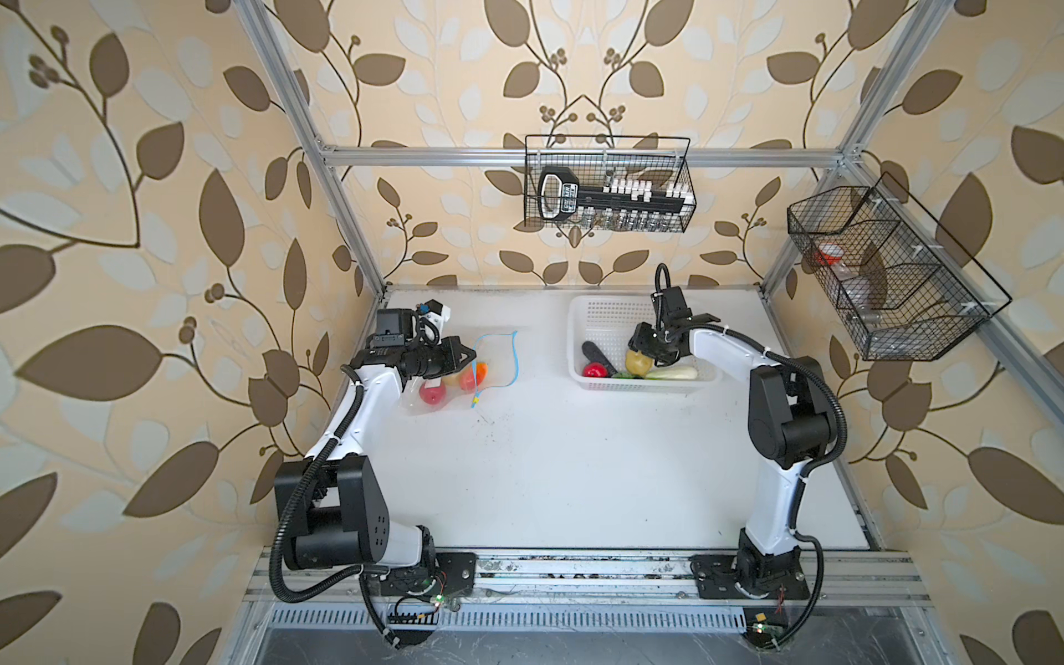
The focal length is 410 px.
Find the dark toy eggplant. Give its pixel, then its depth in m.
(593, 354), 1.026 m
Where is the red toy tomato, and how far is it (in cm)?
(595, 370), 97.0 cm
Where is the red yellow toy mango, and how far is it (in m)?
(474, 373), 0.847 m
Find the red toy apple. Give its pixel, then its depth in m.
(433, 395), 0.949 m
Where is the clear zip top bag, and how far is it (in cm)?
(495, 364), 107.0 cm
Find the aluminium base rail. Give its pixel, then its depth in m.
(506, 589), 0.739 m
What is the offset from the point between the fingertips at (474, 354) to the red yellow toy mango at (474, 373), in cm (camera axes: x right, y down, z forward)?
0.2, 4.0, -0.9
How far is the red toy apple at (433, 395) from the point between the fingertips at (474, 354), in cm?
17.8
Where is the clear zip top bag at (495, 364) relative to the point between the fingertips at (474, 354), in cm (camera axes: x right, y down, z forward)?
1.7, 4.1, 21.4
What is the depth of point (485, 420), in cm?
95.6
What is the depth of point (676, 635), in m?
0.699
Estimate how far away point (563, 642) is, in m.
0.690
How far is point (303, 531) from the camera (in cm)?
42.5
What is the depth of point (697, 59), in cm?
79.5
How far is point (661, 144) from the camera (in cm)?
92.2
